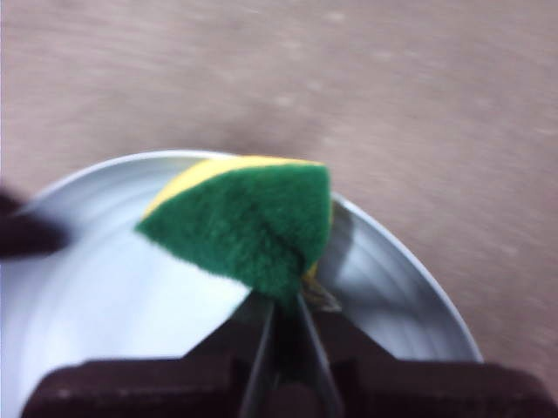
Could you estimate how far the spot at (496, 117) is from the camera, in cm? 39.4 centimeters
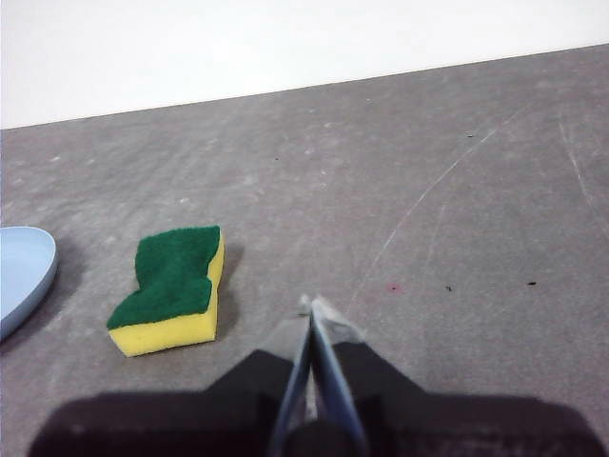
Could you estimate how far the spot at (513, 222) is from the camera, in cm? 34.5 centimeters
